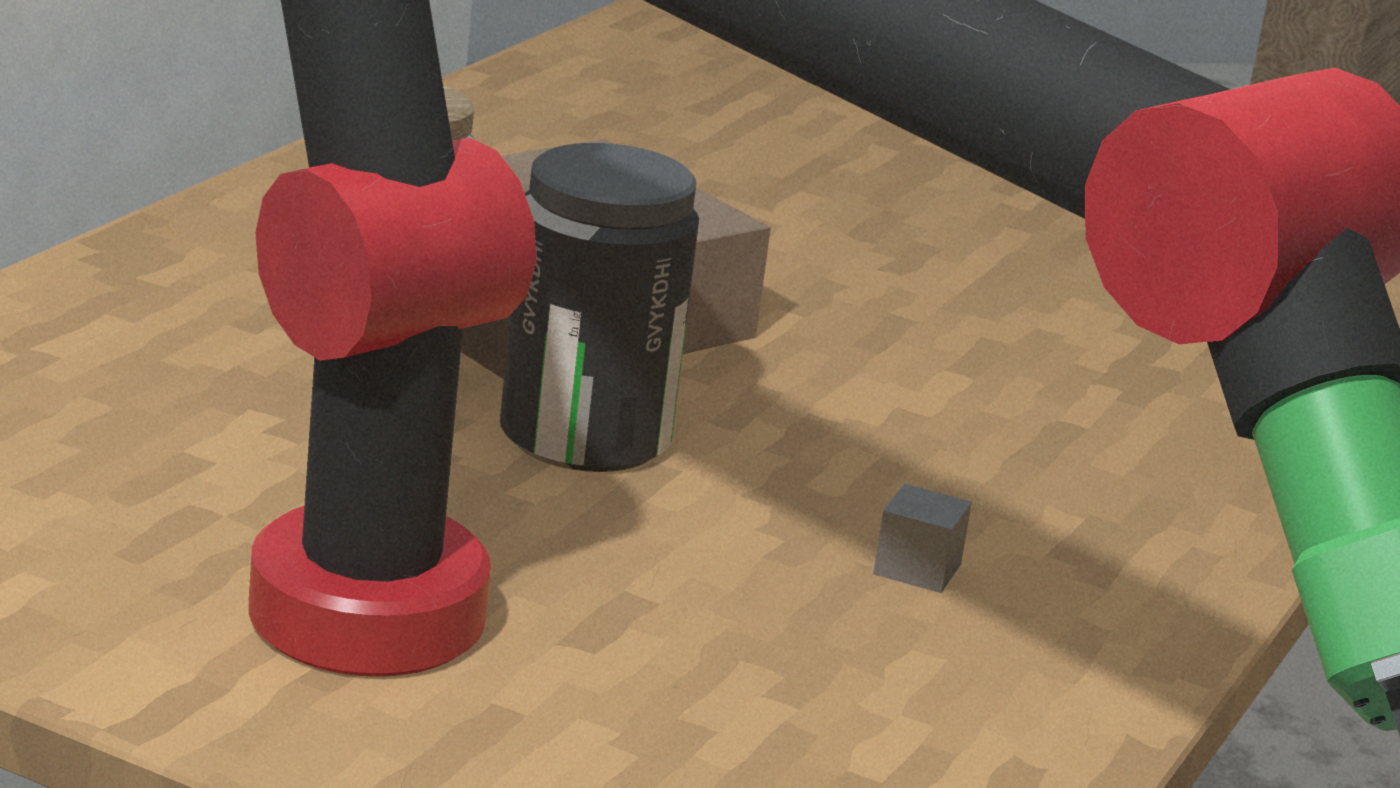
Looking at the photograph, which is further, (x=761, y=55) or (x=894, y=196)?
(x=894, y=196)

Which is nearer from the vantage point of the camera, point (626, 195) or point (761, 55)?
point (761, 55)

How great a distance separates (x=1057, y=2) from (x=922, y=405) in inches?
129.72

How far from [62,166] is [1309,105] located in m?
1.055

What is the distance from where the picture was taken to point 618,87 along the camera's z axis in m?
1.910

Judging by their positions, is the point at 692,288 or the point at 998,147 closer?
the point at 998,147

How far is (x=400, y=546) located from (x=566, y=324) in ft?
0.649

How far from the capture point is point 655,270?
1.344 m

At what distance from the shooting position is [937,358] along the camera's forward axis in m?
1.560

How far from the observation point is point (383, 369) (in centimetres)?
115.2

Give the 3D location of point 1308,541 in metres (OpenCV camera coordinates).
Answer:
(0.184, 0.045, 0.879)

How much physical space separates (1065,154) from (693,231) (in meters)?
0.439

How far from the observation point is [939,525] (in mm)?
1303

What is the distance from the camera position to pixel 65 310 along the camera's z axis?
4.872 feet

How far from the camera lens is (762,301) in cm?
160.4

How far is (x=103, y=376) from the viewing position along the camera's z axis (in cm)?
141.9

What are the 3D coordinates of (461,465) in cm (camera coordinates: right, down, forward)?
(-11.3, 3.4, 137.6)
